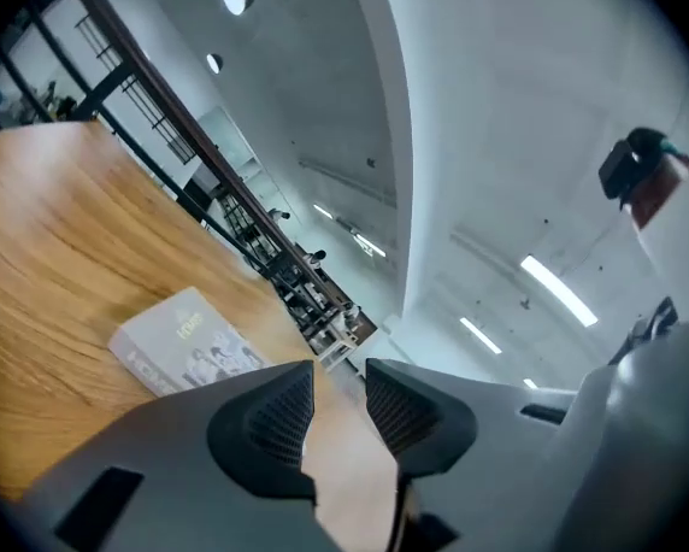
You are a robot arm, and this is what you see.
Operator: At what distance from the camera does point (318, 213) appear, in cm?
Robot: 602.2 centimeters
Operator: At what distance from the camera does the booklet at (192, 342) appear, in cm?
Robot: 17.5 centimeters
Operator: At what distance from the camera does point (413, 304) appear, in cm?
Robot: 525.2 centimeters
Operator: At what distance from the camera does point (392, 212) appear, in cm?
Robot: 425.6 centimeters
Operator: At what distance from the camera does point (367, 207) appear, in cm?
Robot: 488.5 centimeters
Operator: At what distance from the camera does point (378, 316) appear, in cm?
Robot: 542.4 centimeters
